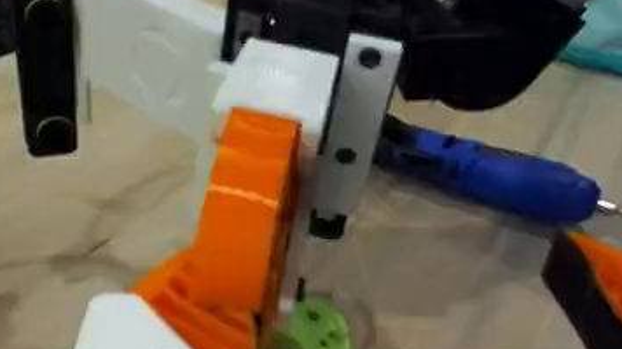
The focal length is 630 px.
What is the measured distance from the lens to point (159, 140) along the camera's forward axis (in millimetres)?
561

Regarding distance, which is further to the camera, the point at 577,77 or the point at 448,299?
the point at 577,77

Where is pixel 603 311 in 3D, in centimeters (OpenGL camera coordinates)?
(5.5, -2.6, -12.5)

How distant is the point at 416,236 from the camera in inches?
18.98

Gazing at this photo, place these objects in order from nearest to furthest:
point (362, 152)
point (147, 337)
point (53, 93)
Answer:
point (147, 337) < point (362, 152) < point (53, 93)

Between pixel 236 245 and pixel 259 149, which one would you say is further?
pixel 259 149

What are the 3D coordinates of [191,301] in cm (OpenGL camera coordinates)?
(-2.0, -2.1, -10.5)

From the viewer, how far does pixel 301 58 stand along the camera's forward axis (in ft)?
0.572

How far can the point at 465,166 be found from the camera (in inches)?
20.41

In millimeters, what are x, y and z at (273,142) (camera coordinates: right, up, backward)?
(-8, 7, -136)

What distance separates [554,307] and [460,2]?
0.230 metres

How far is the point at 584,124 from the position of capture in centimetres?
66.2

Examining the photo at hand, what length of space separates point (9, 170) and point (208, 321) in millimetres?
456

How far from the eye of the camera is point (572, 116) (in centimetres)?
67.9

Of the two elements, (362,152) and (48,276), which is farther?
(48,276)

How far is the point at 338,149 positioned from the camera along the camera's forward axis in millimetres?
208

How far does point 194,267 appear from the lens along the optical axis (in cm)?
10.9

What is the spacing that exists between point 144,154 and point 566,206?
34.0cm

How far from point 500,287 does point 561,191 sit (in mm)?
102

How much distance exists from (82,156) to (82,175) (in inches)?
1.19

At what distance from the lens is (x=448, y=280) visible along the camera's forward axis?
44.3cm

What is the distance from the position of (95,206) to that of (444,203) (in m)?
0.275

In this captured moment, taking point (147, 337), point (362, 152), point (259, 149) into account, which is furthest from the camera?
point (362, 152)
